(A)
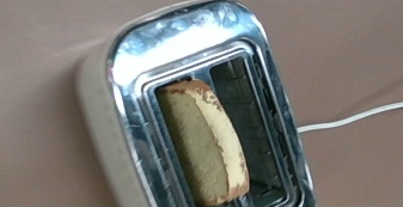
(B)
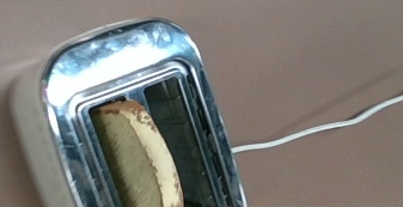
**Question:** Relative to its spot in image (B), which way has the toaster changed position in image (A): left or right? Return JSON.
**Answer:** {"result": "right"}

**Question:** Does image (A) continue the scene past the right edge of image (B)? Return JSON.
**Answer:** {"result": "no"}

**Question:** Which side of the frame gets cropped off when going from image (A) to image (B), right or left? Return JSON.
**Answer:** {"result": "left"}

